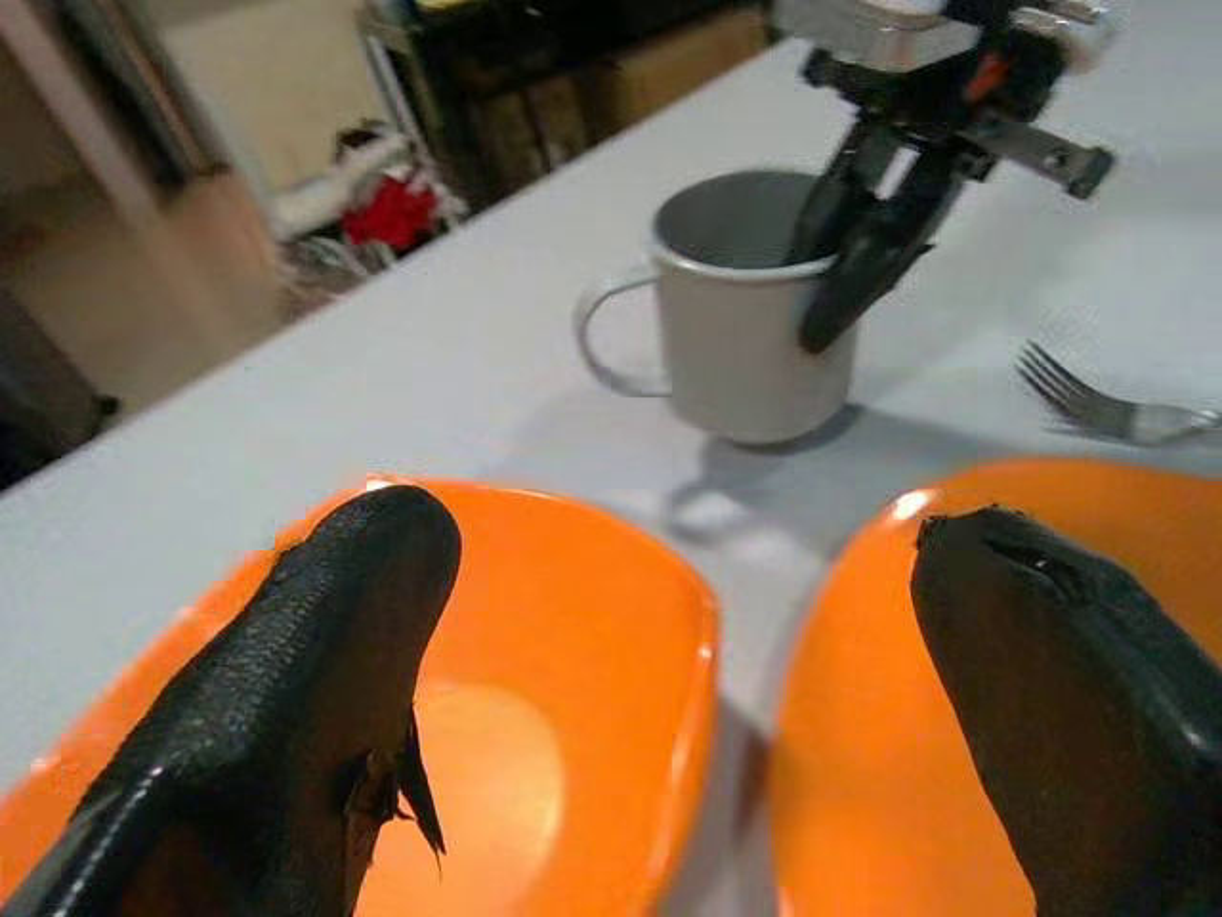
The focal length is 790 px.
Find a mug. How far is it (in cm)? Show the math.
Pixel: (739, 377)
Opposite edges: (679, 192), (742, 442)
Size in pixels = √((742 − 679)² + (442 − 192)²) = 258 px
True size ≈ 9.8 cm
Depth = focal length × true size / size in pixels = 790 × 9.8 / 258 = 30.0 cm
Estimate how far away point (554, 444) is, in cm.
35.0
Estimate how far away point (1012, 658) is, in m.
0.08
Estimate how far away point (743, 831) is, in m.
0.21
